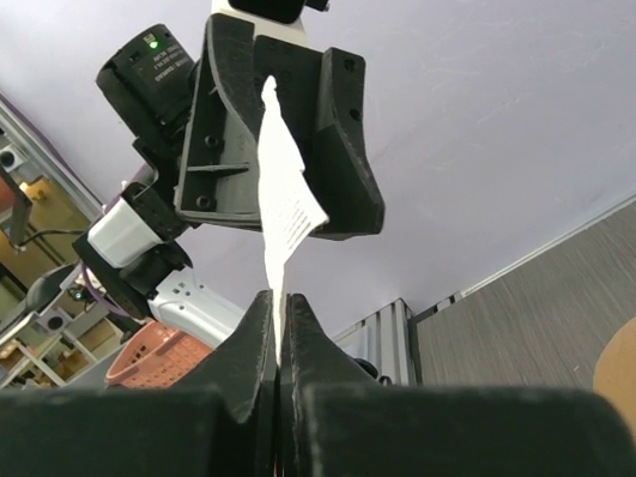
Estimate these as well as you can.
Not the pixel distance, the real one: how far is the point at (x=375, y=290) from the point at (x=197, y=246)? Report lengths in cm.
Approx. 30.2 centimetres
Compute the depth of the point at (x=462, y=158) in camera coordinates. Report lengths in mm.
Approx. 753 millimetres
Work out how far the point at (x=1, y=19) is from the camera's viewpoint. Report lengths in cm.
Approx. 71.5 centimetres
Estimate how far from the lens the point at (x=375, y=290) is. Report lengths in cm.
Approx. 85.9 centimetres
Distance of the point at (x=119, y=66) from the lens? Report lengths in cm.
Approx. 31.1 centimetres
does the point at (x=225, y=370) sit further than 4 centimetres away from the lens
Yes
